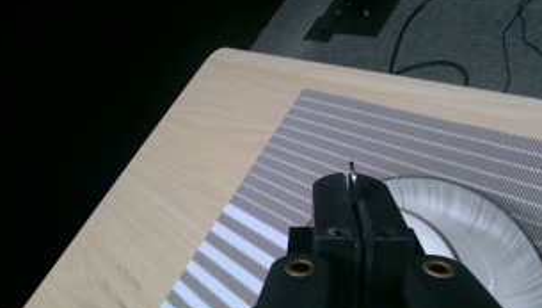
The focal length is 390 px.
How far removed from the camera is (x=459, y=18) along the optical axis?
1.258 metres

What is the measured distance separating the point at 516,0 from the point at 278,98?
113.4 cm

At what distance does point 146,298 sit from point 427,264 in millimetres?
385

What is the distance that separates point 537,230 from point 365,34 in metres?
1.340

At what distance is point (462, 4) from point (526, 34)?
26.7cm

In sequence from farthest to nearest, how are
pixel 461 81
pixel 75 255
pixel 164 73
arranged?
1. pixel 461 81
2. pixel 164 73
3. pixel 75 255

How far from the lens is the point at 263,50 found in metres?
1.760

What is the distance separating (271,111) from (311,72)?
0.211ft

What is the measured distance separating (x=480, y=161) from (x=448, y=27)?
1157mm

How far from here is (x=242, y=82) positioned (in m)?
0.502

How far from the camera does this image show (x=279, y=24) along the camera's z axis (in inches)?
71.14

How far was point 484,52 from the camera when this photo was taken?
1139 millimetres

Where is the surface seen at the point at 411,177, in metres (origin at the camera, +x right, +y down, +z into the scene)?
(0.101, 0.017, 0.270)

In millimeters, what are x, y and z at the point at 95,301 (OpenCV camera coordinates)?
(-196, 165, 439)

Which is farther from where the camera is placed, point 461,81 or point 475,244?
point 461,81

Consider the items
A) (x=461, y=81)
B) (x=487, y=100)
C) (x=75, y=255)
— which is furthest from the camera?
(x=461, y=81)

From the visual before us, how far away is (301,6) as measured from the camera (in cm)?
178.5

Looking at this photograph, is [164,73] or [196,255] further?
[164,73]

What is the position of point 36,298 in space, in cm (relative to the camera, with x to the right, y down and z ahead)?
(-29.7, 18.3, 50.4)

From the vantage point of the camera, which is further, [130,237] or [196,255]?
[130,237]

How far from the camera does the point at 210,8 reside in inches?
44.60

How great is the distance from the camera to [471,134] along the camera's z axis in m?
0.295

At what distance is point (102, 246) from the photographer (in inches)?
19.05
